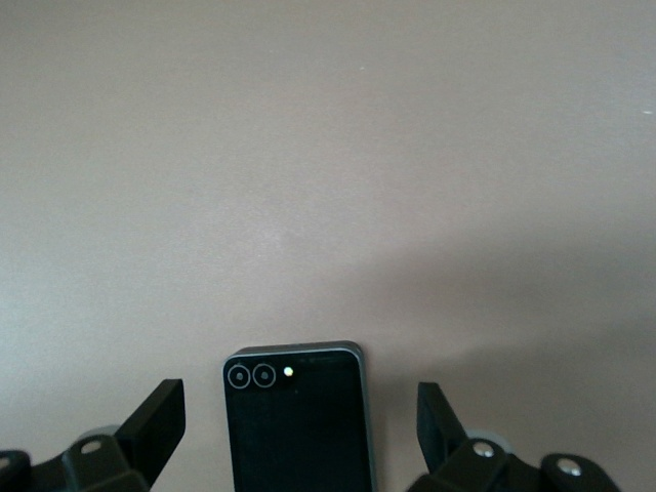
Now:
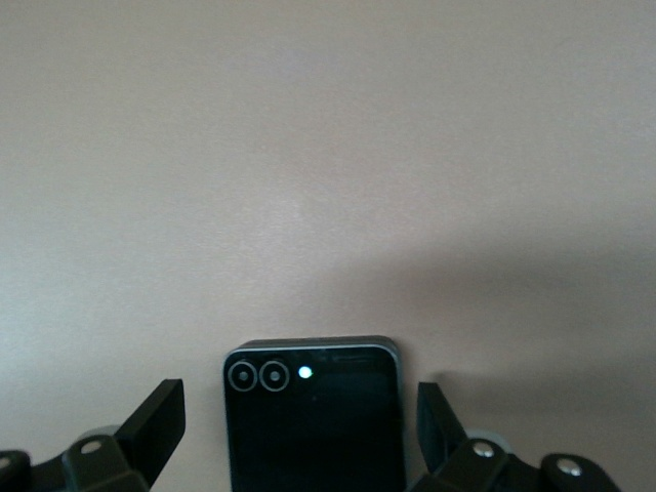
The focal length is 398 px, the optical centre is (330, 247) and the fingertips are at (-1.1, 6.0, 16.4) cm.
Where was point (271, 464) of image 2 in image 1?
[263, 446]
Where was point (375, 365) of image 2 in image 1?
[343, 365]
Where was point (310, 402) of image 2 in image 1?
[293, 395]
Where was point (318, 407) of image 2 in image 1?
[299, 399]
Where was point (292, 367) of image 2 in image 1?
[278, 368]
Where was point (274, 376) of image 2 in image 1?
[264, 376]
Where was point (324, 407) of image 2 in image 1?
[304, 399]
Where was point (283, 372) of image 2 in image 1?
[271, 372]
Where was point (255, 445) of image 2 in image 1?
[250, 431]
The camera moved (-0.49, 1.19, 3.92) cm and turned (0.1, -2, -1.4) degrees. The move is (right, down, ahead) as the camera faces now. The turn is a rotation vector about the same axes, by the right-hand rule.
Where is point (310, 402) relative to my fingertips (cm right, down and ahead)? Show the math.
Same point in image 1: (293, 395)
Lens distortion: small
With the camera's turn undone = (293, 395) rotated by (-0.1, 2, 1.4) degrees = (303, 395)
Parallax in x = 303 - 310 = -7 px, too small to triangulate
Depth ≈ 15.6 cm
Right of the camera = (x - centre x) * depth / focal length = (310 - 330) * 15.6 / 398 = -0.8 cm
Down from the camera = (y - centre y) * depth / focal length = (402 - 247) * 15.6 / 398 = 6.1 cm
Offset = (right, down, depth) - fingertips = (-0.8, 6.1, 15.6) - (-1.1, 6.0, 16.4) = (0.3, 0.1, -0.8) cm
Between the fingers? yes
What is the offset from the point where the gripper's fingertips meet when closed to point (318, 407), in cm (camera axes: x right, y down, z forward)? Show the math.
Same point in image 1: (299, 399)
Lens distortion: small
With the camera's turn undone = (299, 399) rotated by (-0.1, 2, 1.4) degrees = (309, 399)
Parallax in x = 309 - 318 = -9 px, too small to triangulate
Depth ≈ 15.5 cm
Right of the camera = (x - centre x) * depth / focal length = (318 - 330) * 15.5 / 398 = -0.5 cm
Down from the camera = (y - centre y) * depth / focal length = (407 - 247) * 15.5 / 398 = 6.2 cm
Offset = (right, down, depth) - fingertips = (-0.5, 6.2, 15.5) - (-1.1, 6.0, 16.4) = (0.6, 0.2, -0.9) cm
Between the fingers? yes
